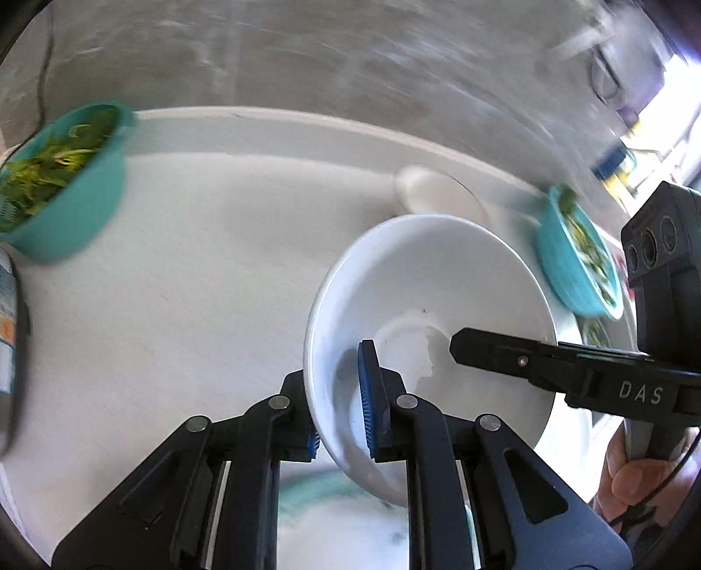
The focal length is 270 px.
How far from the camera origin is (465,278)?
0.110m

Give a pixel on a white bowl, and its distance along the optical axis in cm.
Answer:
[421,280], 11.3 cm

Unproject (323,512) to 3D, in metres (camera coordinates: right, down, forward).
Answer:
(-0.015, 0.164, 0.147)

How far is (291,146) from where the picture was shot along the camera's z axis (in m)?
0.275

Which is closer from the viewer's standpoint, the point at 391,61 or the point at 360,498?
the point at 360,498

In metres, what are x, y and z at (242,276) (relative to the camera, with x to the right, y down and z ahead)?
(-0.084, -0.008, 0.214)

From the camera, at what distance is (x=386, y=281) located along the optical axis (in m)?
0.108

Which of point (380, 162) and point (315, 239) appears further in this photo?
point (380, 162)

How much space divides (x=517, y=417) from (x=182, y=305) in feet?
0.759

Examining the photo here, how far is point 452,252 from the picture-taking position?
0.105m

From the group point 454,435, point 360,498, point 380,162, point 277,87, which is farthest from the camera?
point 380,162

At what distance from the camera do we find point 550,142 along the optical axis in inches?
10.87

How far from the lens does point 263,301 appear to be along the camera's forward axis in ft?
0.690

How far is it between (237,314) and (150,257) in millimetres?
99

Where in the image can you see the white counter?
[197, 285]

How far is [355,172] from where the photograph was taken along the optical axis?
30.9cm

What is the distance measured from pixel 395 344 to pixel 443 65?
279 millimetres

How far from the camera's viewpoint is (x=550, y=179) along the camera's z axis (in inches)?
13.65

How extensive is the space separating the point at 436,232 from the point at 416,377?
0.068 meters
